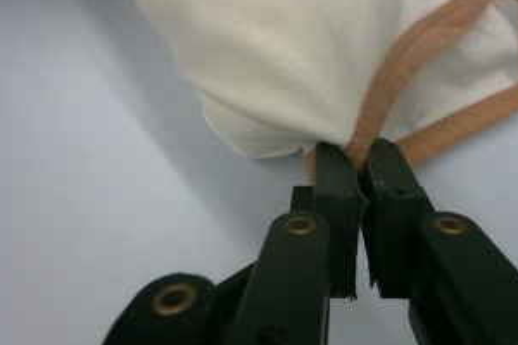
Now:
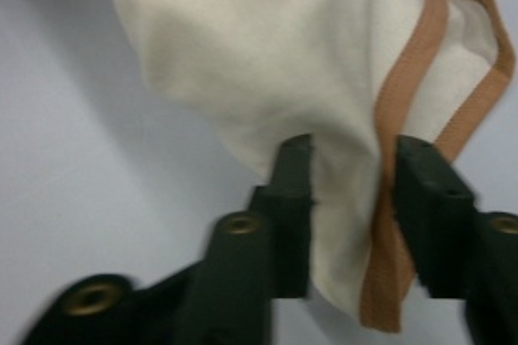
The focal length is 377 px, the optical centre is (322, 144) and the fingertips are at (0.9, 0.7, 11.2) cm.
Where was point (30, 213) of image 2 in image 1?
[69, 204]
